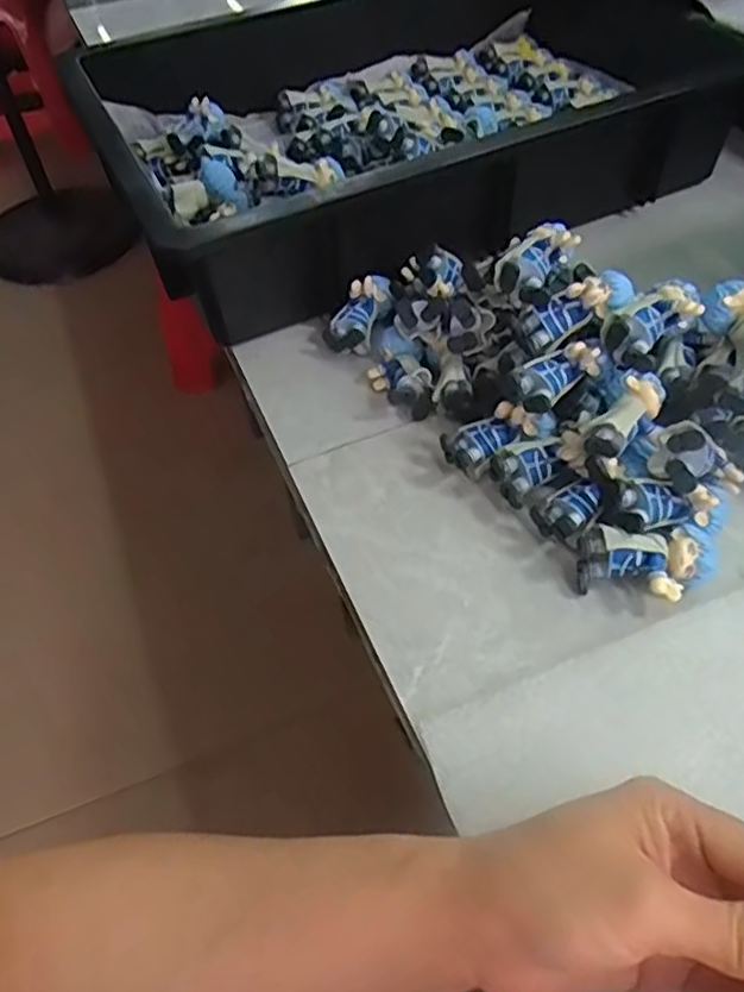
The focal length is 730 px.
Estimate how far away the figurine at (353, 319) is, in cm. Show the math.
Endpoints: (383, 276), (338, 352)
True span ≈ 5.6 cm
Span in pixels = √((383 - 338)² + (352 - 276)²) = 88 px
Depth = focal length × true span / span in pixels = 730 × 5.6 / 88 = 46.5 cm
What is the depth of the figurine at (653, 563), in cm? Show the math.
Endpoints: (575, 563), (713, 563)
True span ≈ 6.4 cm
Span in pixels = 713 - 575 = 138 px
Depth = focal length × true span / span in pixels = 730 × 6.4 / 138 = 33.9 cm
